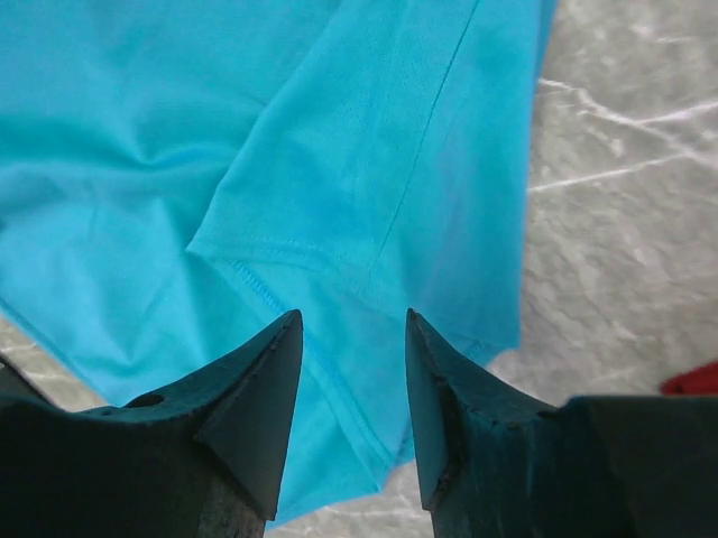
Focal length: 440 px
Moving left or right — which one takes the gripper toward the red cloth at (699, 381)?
Right
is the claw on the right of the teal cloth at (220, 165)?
Yep
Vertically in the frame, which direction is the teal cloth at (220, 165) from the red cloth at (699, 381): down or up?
Up
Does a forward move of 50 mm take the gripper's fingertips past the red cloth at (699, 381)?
Yep
